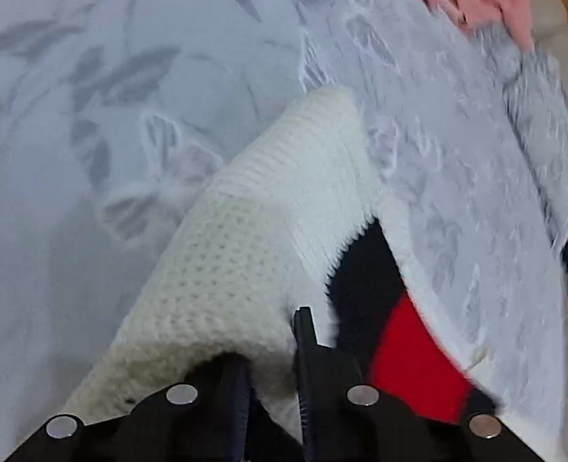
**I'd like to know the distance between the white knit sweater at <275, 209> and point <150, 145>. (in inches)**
2.4

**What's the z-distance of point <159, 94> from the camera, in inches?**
6.6

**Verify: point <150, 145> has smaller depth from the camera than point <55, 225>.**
No

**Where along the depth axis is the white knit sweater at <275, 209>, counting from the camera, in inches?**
6.0

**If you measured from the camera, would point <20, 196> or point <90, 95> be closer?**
point <20, 196>

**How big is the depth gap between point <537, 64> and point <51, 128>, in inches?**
36.6

